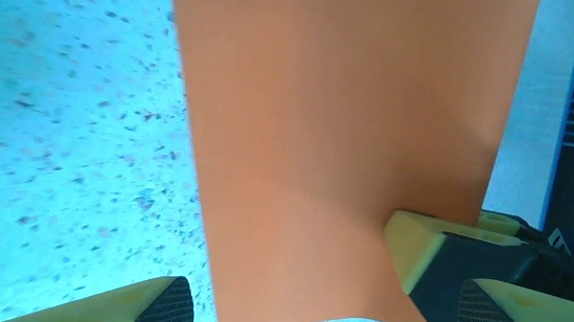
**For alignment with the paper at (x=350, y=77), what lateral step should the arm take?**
right: 0.5 in

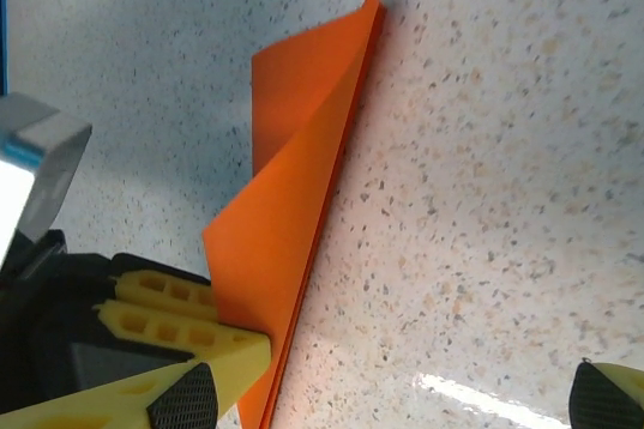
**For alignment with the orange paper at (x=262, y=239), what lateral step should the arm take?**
left: 1.8 in

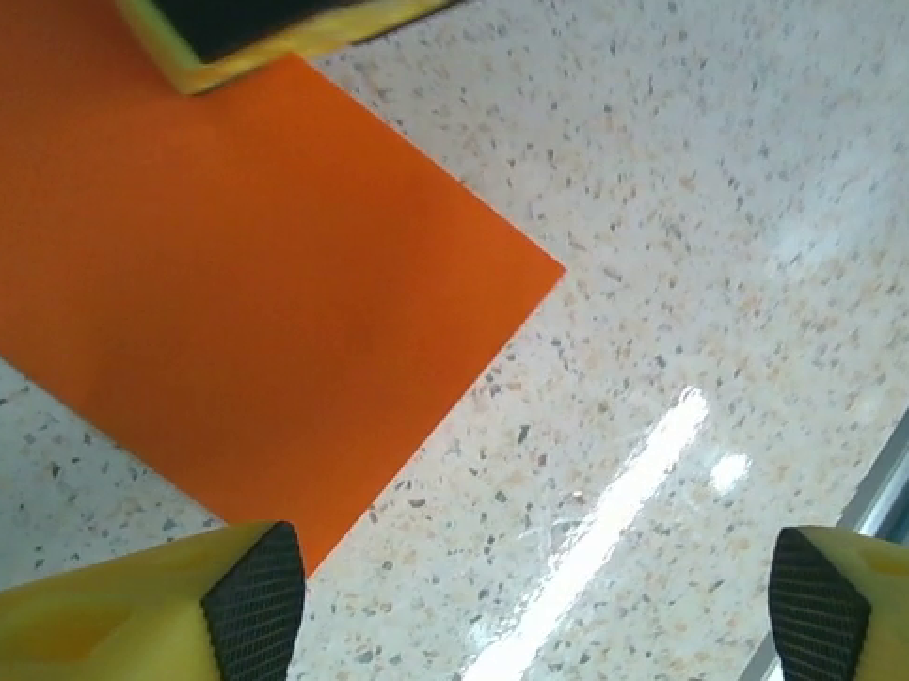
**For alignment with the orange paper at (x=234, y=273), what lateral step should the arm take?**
left: 3.0 in

